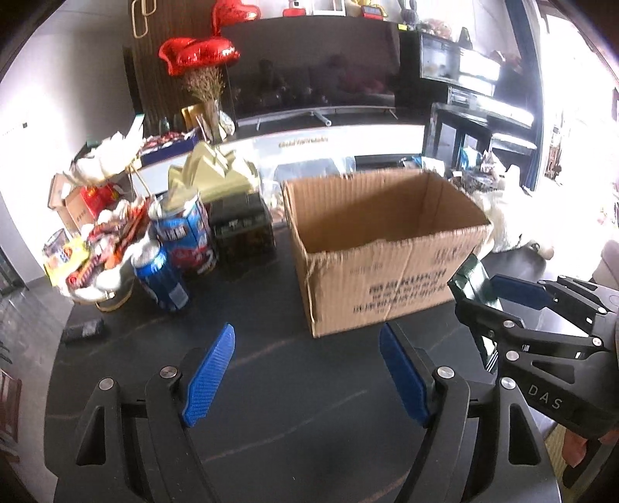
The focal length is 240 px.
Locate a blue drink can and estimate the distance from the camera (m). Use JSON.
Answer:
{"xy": [162, 278], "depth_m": 0.300}

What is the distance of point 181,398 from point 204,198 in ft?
1.407

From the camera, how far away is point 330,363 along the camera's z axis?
0.280 metres

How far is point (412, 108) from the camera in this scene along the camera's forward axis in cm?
133.1

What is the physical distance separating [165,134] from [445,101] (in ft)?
5.867

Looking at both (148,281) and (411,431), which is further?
(148,281)

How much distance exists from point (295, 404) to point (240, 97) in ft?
5.325

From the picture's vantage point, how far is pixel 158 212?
1.059 feet

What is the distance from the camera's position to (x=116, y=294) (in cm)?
38.2

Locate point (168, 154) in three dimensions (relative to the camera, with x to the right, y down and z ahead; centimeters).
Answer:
(-81.5, -64.4, 112.7)

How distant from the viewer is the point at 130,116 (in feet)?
4.644

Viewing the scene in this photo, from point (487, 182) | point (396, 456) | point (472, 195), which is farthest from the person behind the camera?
point (487, 182)

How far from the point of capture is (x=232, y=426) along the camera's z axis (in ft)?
0.739

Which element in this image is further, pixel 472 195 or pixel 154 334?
pixel 472 195

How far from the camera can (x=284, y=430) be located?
22.2cm

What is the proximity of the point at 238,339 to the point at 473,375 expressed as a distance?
332 mm

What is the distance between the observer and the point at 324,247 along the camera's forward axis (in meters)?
0.384

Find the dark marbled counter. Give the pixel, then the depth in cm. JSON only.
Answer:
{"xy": [293, 425], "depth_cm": 22.6}

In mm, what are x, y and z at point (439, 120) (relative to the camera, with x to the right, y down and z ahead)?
(1171, -1262, 1578)
